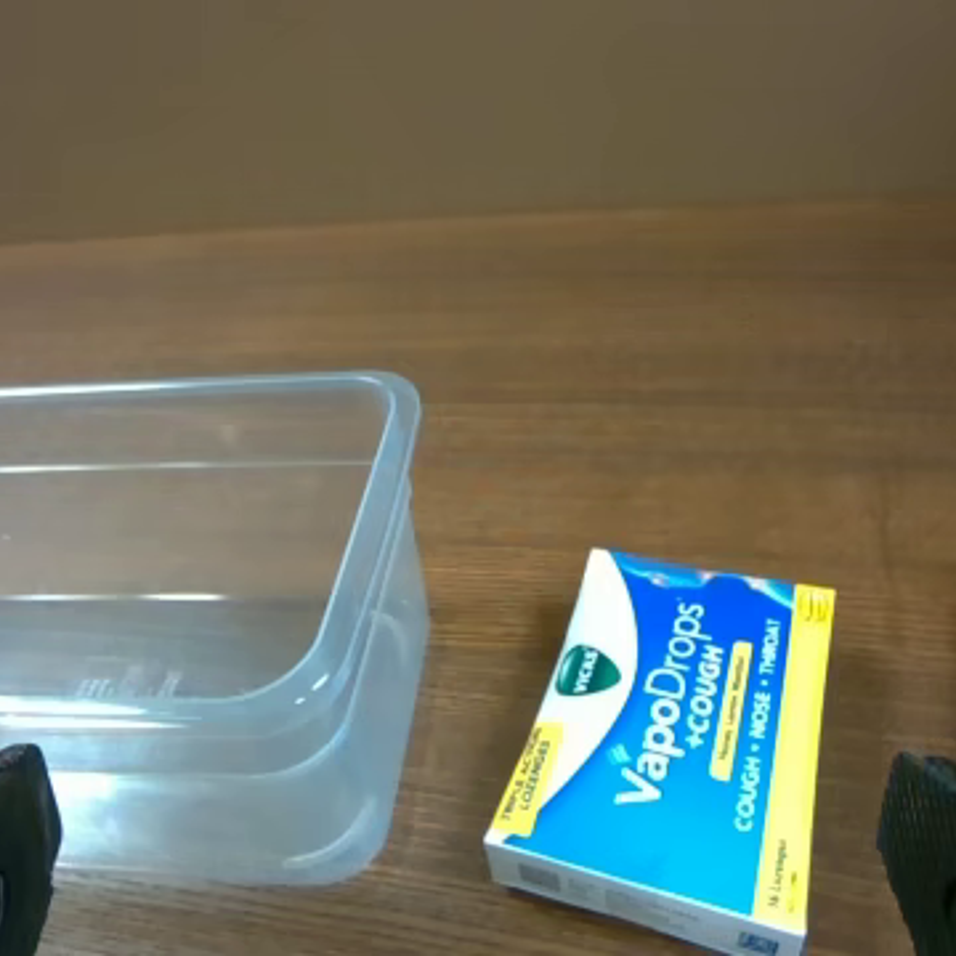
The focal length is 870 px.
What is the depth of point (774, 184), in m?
0.558
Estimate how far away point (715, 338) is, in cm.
45.6
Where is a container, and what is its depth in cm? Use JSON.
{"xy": [88, 569], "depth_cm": 34.2}
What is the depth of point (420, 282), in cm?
54.5
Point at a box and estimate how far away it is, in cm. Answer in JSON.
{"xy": [649, 827], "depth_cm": 22.2}
